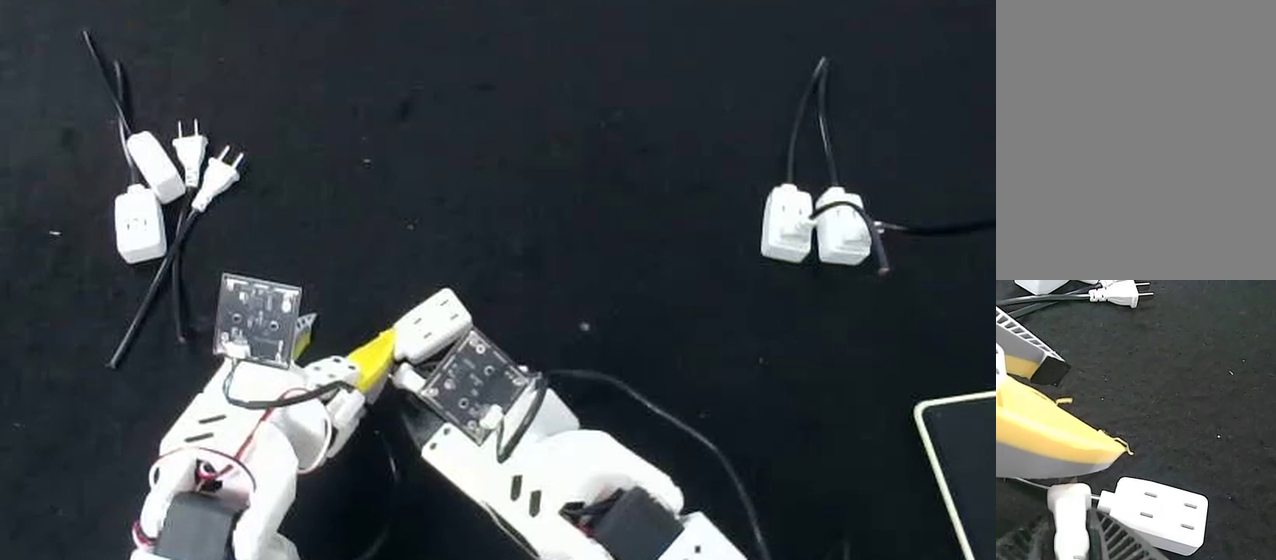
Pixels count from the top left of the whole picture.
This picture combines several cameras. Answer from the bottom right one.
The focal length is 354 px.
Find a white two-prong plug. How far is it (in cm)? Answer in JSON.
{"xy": [1068, 507], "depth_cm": 11.6}
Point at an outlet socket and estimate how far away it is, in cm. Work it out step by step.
Location: (1158, 513)
Edge pixels: (1100, 499), (1206, 528)
Size in pixels = √((1206 - 1100)² + (528 - 499)²) = 110 px
True size ≈ 5.6 cm
Depth = focal length × true size / size in pixels = 354 × 5.6 / 110 = 18.0 cm
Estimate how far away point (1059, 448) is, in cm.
9.8
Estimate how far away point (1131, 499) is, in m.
0.184
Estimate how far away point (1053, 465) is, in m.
0.100
